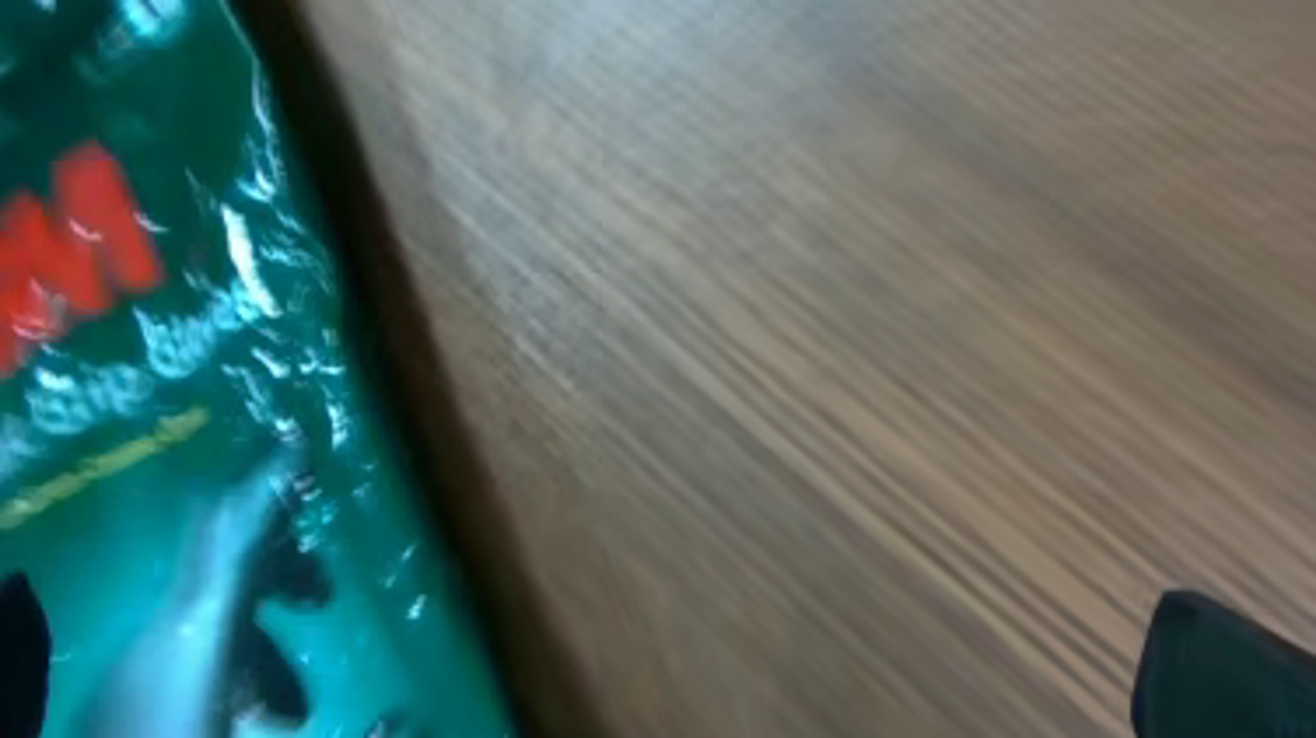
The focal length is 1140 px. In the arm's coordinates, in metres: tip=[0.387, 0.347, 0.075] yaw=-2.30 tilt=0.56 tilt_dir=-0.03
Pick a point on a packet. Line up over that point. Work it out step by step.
Packet: at (47, 159)
Where the gripper would land: (808, 446)
Gap right in the image ≈ -0.148 m
Gap up in the image ≈ 0.047 m
Image right, in the arm's axes = (cos(yaw), sin(yaw)) = (cos(-2.30), sin(-2.30)) = (-0.666, -0.746)
Image up, in the arm's axes = (-sin(yaw), cos(yaw)) = (0.746, -0.666)
Move = gap right × image right + gap up × image up = -0.148 × (-0.666, -0.746) + 0.047 × (0.746, -0.666) = (0.134, 0.079) m
New position = tip + move = (0.387, 0.347) + (0.134, 0.079) = (0.521, 0.426) m
Length of the move = √(0.134² + 0.079²) = 0.156 m
Lined up before the move (within 0.02 m)? 0.156 ≥ 0.02, so no
